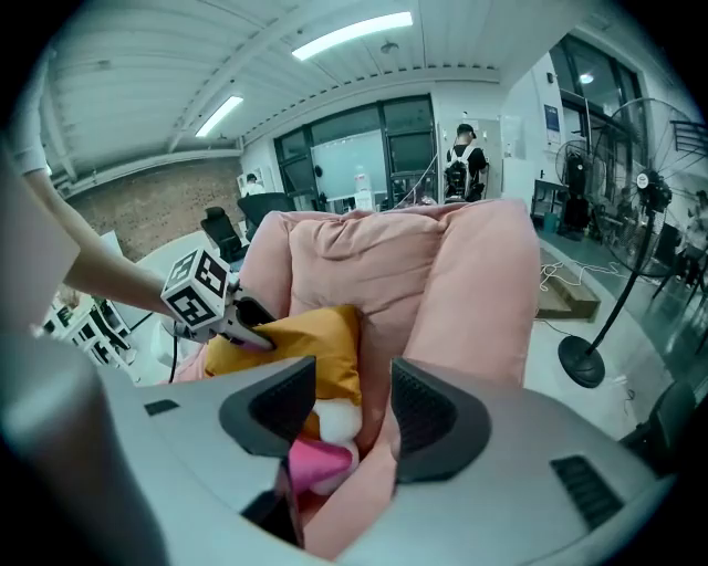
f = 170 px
I want to know how far the point at (341, 339) is from the camera. Give it in m. Reply in plain English.
Answer:
From where the picture was taken, the point at (341, 339) is about 0.27m away.
depth from camera for the point at (341, 363)
Give it in m. Reply in plain English.
Answer:
From where the picture was taken, the point at (341, 363) is about 0.25m away.
Ranking the point at (345, 196) and the point at (220, 363) by distance from the camera, which comes out farther? Reply in plain English.
Answer:
In terms of distance to the camera, between the point at (345, 196) and the point at (220, 363) the larger belongs to the point at (345, 196).
